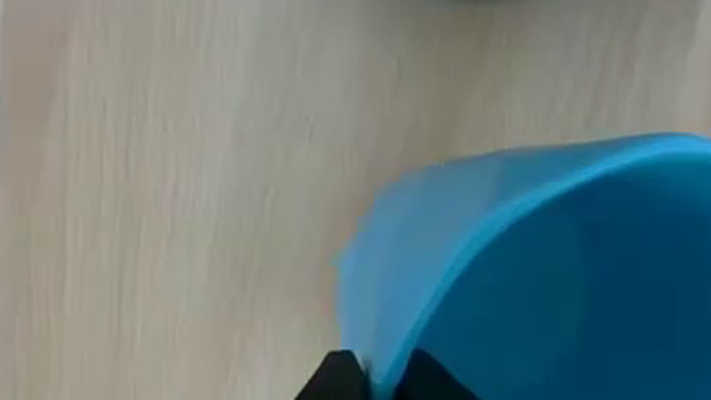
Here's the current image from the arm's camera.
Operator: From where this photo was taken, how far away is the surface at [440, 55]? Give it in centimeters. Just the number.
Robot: 35.9
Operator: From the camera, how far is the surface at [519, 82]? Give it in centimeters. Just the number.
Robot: 35.9
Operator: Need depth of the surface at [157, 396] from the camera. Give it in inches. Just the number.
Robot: 14.1
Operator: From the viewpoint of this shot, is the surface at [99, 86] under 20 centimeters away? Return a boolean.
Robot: False
